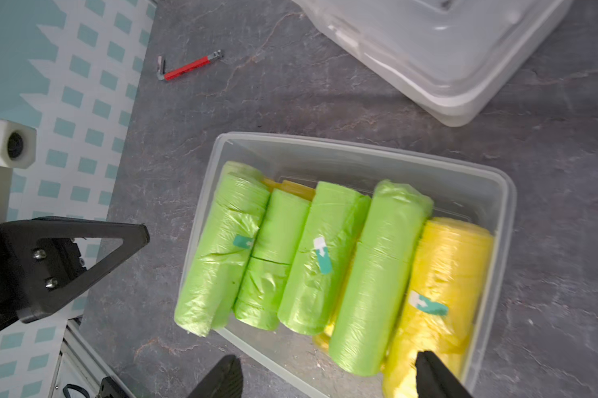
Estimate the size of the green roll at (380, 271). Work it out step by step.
Physical size ≈ 14.3 cm
Edge pixels: (349, 372), (408, 185)
Apparent size = √((408 - 349)² + (372 - 185)²) = 196 px
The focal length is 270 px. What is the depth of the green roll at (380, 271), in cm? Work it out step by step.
Depth = focal length · physical size / apparent size = 270 · 14.3 / 196 = 19.7 cm
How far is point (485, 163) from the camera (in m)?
0.266
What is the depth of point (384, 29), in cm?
22.2
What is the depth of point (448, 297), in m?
0.187
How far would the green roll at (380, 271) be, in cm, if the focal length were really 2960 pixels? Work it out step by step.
Depth = focal length · physical size / apparent size = 2960 · 14.3 / 196 = 216.0 cm
